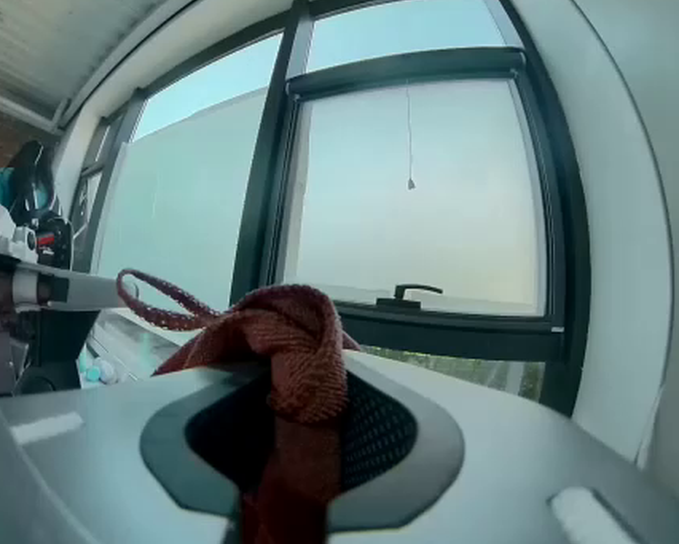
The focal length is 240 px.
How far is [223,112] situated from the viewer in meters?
0.93

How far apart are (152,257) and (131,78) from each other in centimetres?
162.4

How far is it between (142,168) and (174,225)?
2.235 feet

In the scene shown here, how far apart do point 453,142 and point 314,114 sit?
523 mm

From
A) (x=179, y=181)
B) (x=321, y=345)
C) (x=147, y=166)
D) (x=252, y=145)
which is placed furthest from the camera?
(x=147, y=166)

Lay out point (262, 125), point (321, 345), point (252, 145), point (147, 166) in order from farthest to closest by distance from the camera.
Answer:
point (147, 166) → point (252, 145) → point (262, 125) → point (321, 345)

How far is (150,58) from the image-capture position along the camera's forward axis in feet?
3.22

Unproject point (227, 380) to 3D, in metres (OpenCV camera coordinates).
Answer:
(-0.037, 0.038, 0.075)

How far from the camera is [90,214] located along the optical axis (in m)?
1.36

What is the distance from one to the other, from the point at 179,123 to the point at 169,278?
0.94 metres

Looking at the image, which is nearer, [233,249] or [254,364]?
[254,364]

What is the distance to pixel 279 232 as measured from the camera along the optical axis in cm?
76.2

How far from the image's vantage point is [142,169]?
1.16 m

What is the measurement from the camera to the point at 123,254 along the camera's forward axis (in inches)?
46.02

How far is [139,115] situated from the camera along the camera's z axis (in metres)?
1.31

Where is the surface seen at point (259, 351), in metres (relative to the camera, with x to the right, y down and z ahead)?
(-0.030, 0.031, 0.087)

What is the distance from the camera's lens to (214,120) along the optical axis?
952 millimetres

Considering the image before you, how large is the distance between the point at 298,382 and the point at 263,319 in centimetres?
2.6

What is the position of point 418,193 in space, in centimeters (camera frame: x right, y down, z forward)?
(24.3, -23.0, 68.9)

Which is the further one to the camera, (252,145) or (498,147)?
(252,145)

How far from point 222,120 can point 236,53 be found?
0.57 metres

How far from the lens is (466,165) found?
2.122ft

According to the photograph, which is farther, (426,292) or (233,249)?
(233,249)
